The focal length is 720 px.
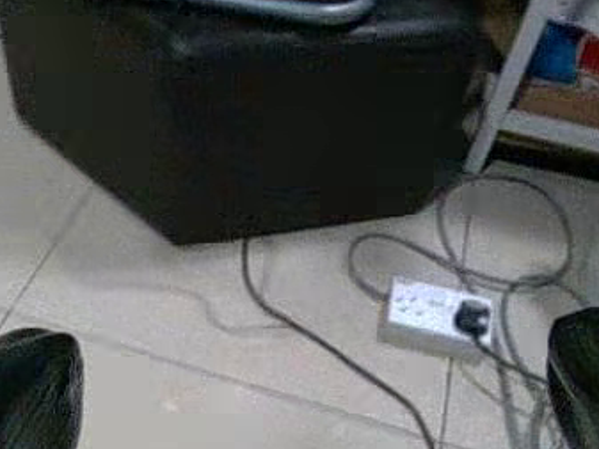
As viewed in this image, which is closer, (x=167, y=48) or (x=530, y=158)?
(x=167, y=48)

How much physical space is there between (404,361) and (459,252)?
217 mm

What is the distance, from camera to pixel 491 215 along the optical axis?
1.110 metres

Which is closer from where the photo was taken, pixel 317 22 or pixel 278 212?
pixel 317 22

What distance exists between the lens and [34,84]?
1.014m

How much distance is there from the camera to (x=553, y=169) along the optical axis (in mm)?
1201

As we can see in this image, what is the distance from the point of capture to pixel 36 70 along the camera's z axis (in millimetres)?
986

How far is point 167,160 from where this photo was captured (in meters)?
0.879

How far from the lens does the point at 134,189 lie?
96.5 centimetres

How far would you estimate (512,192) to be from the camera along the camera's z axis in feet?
3.785

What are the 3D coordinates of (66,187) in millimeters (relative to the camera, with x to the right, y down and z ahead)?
(-338, -53, 1034)

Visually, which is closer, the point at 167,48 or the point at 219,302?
the point at 167,48

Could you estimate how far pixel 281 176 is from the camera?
3.088 feet

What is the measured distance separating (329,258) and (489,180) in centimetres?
32.8

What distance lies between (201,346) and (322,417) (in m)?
0.170

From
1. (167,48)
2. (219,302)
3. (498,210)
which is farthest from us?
(498,210)

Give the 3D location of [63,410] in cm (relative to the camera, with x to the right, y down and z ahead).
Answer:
(-3.1, 2.4, 9.1)

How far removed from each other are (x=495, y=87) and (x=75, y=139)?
600 mm

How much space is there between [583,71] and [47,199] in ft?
2.656

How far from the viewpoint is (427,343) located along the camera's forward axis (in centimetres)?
90.5

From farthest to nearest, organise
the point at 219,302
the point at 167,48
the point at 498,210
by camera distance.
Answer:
the point at 498,210
the point at 219,302
the point at 167,48

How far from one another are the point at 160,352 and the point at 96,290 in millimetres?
127

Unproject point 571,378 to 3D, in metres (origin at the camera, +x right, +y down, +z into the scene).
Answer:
(0.036, 0.021, 0.096)
